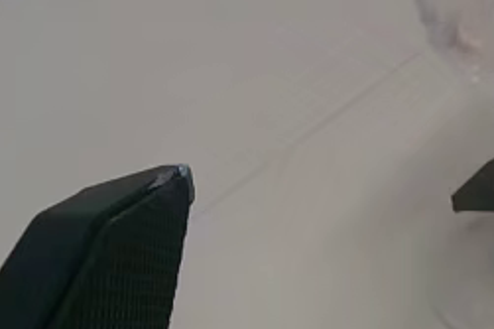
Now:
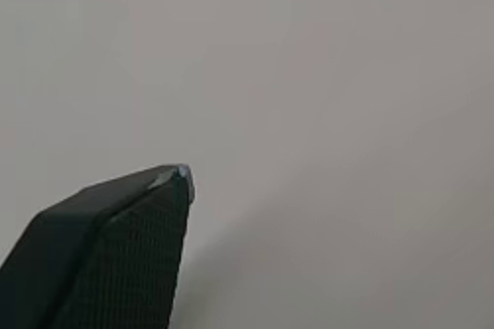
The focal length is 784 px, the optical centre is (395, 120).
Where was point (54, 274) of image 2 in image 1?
on the gripper
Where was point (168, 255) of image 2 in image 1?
on the gripper
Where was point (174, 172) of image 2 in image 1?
on the gripper
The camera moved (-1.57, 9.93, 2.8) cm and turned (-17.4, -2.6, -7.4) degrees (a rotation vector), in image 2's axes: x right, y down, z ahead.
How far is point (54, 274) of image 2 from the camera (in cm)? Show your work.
Same point in image 1: it moves with the camera, so can't triangulate
Estimated depth ≈ 6.8 cm
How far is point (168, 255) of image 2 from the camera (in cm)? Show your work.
Same point in image 1: it moves with the camera, so can't triangulate
Estimated depth ≈ 9.3 cm
